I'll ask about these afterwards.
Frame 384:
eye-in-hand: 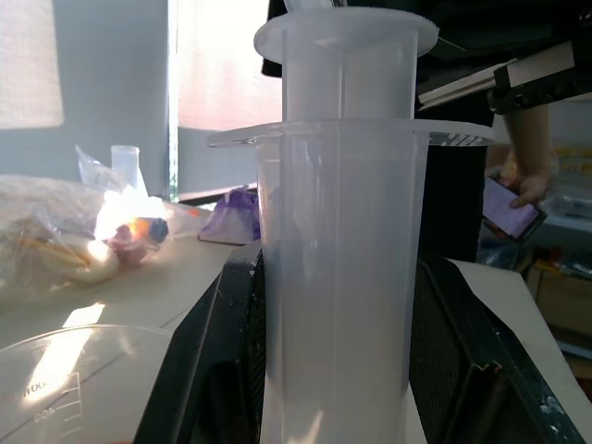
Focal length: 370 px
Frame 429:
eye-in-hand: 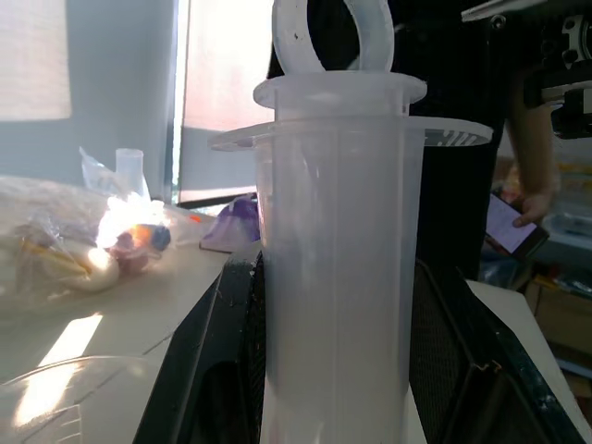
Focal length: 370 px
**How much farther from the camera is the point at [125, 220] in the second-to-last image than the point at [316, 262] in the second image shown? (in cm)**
40.7 cm

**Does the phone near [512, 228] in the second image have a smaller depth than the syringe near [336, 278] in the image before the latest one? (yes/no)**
no

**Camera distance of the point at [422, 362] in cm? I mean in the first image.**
7.5 cm

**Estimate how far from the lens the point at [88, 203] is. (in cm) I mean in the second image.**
50.2 cm

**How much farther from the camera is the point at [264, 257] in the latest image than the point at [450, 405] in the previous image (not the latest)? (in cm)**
2.2 cm

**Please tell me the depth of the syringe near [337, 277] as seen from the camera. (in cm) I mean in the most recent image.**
7.5 cm

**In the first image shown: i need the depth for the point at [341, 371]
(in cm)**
8.0 cm

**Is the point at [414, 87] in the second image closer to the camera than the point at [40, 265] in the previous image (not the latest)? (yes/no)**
yes

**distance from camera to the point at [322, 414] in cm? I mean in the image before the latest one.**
8.5 cm

